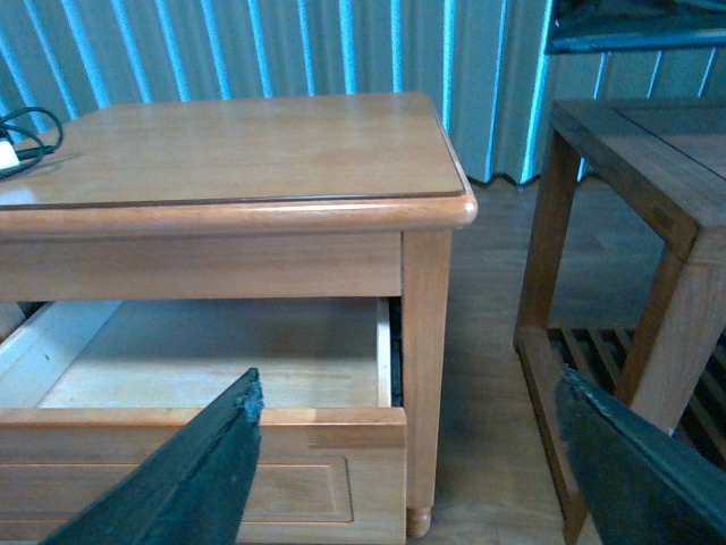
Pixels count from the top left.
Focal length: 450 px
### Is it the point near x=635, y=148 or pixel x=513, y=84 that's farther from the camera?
The more distant is pixel x=513, y=84.

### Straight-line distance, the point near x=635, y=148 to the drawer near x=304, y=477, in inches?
About 17.8in, straight-line.

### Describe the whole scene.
A wooden desk or cabinet with a glossy top stands on the left, with its empty drawer pulled open. A darker wooden piece with a slatted lower shelf stands on the right, and a blue curtain or corrugated panel hangs behind them. Two dark, blurry gripper fingers reach in from the bottom, and some dark cable lies at the left edge of the wooden top.

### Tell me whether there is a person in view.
No, nobody is visible.

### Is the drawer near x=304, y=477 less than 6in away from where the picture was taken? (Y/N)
N

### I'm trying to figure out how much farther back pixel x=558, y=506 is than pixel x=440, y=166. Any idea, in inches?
by 10.2in

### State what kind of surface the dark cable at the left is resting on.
It is resting on a glossy brown wooden top.

